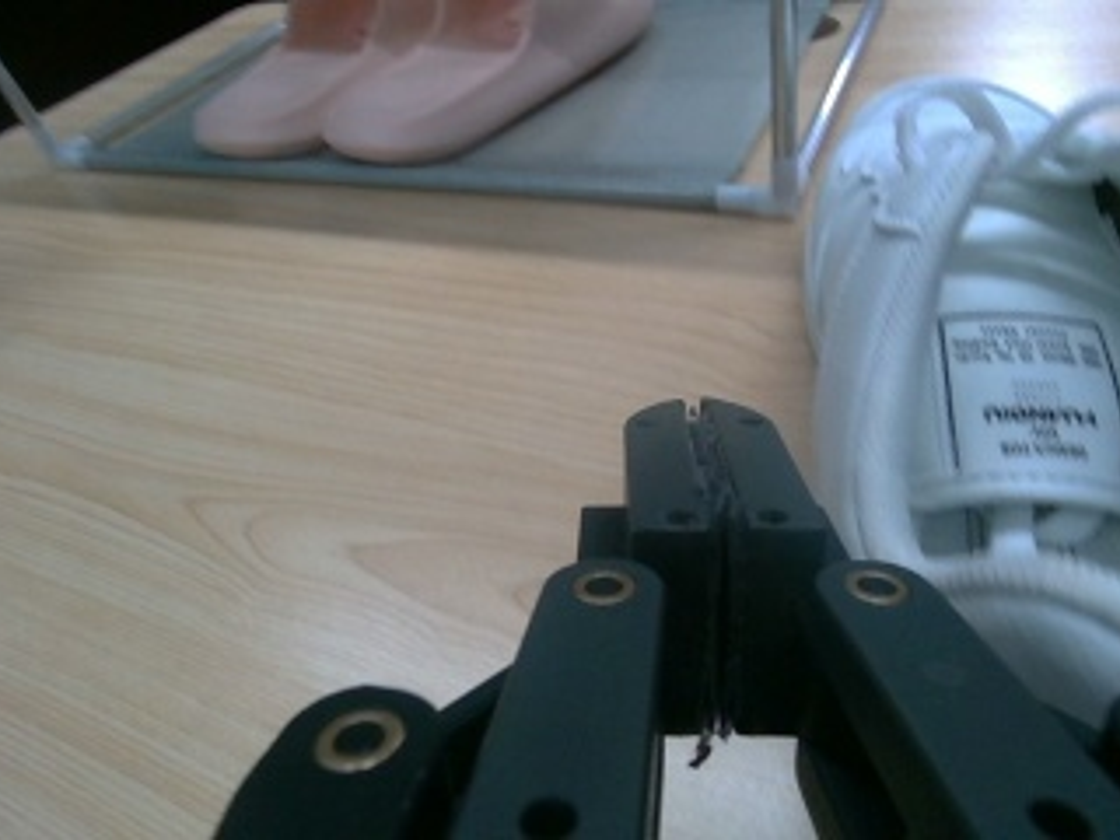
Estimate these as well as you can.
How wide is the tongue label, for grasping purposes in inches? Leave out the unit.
1.4
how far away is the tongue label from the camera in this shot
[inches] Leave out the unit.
6.2
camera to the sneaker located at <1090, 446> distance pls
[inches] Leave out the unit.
6.1
